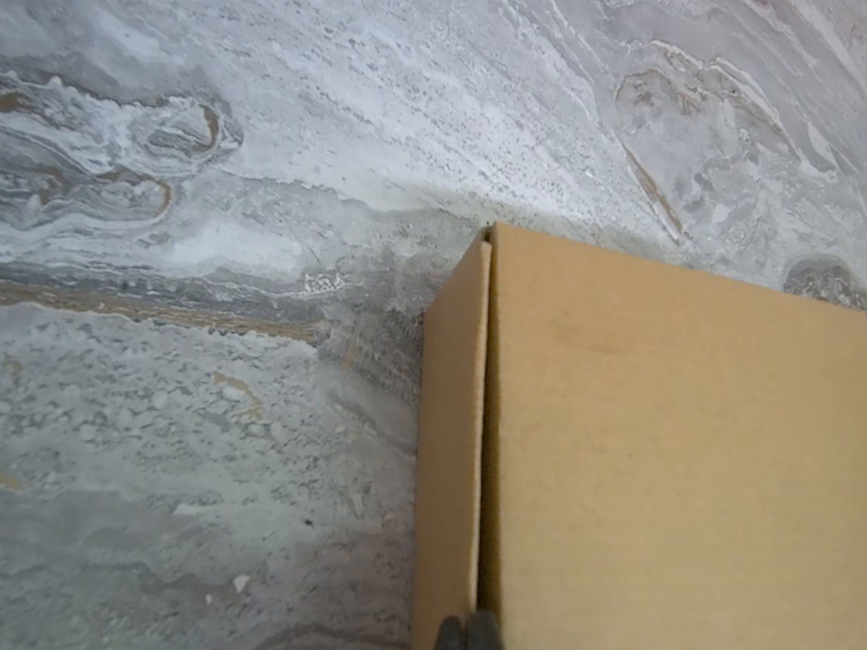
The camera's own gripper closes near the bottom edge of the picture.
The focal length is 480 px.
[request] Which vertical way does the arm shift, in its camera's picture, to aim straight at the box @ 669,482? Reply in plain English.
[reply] Up from the camera's view.
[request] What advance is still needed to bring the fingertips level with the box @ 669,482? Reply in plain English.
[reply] The box @ 669,482 is 29 millimetres ahead.
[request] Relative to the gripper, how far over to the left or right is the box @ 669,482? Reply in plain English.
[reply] Roughly 48 millimetres to the right for the box @ 669,482.
